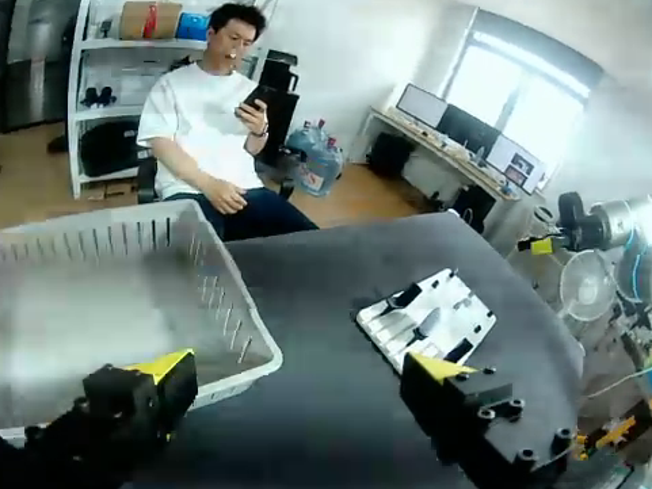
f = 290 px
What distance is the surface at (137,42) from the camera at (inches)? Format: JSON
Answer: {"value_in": 37.3}
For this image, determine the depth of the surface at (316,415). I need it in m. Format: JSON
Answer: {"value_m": 0.257}
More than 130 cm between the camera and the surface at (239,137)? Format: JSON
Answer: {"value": false}
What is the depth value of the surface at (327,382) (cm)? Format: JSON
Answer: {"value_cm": 29.3}
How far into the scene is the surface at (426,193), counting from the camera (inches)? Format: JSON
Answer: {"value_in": 124.6}
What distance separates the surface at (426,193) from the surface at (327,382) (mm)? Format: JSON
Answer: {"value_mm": 3192}
